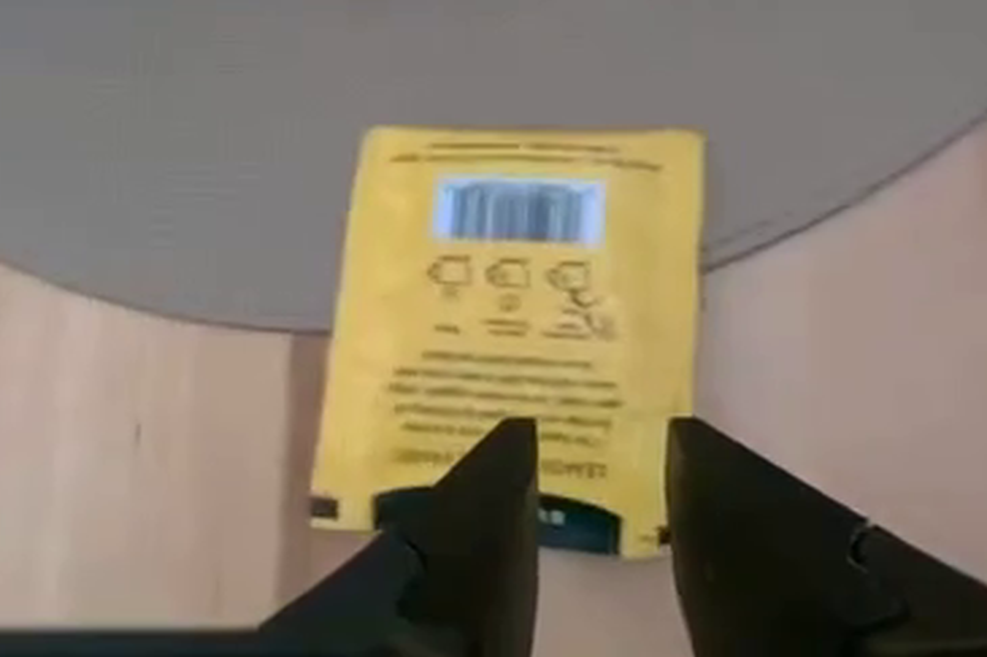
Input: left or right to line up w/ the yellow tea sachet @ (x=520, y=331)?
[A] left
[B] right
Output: [A] left
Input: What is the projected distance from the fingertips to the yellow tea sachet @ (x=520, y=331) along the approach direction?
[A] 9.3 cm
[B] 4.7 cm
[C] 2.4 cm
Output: [B] 4.7 cm
